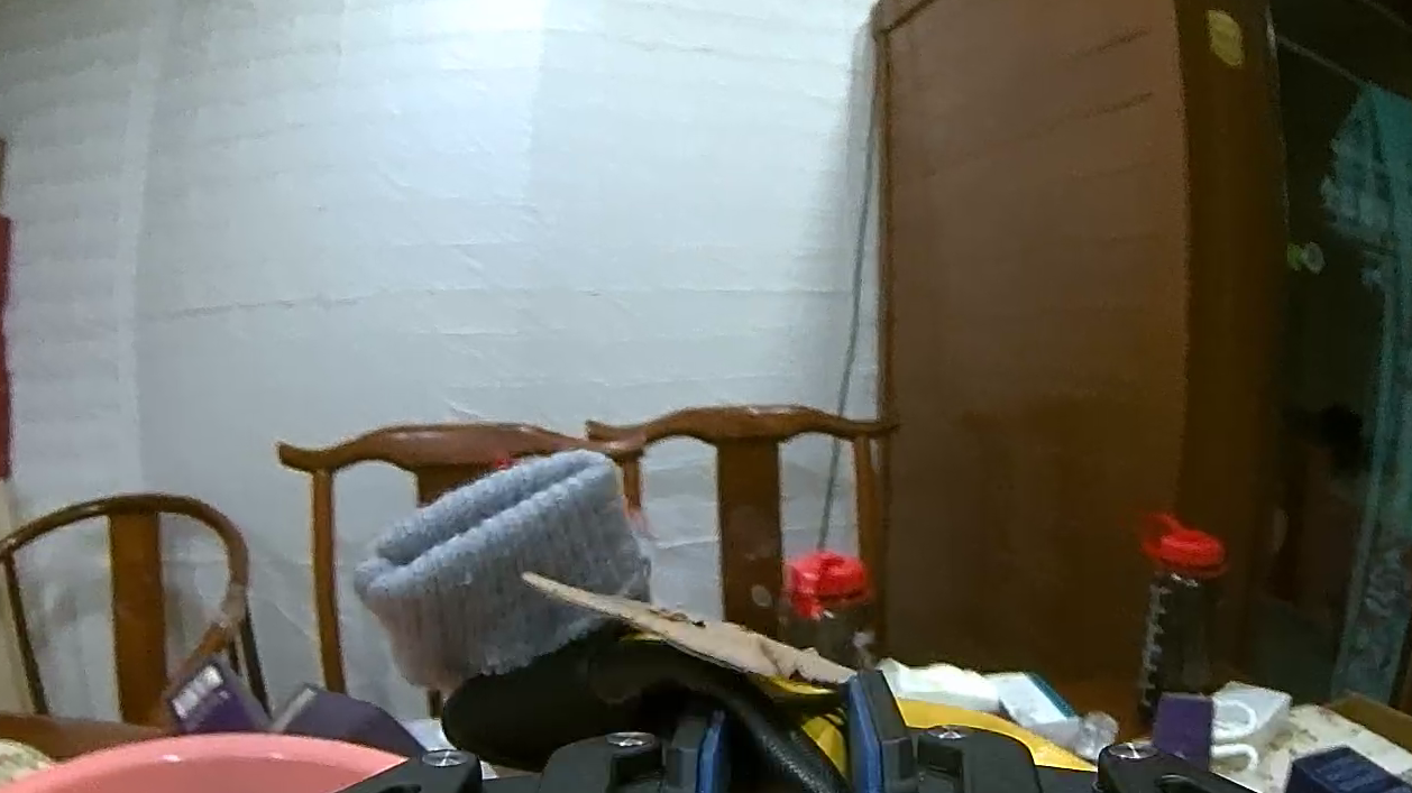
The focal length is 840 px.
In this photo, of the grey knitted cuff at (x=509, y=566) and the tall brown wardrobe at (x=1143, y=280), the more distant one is the tall brown wardrobe.
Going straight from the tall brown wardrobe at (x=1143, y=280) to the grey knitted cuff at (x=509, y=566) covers 87.8 centimeters.
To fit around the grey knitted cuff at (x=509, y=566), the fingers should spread 4.0 centimeters.
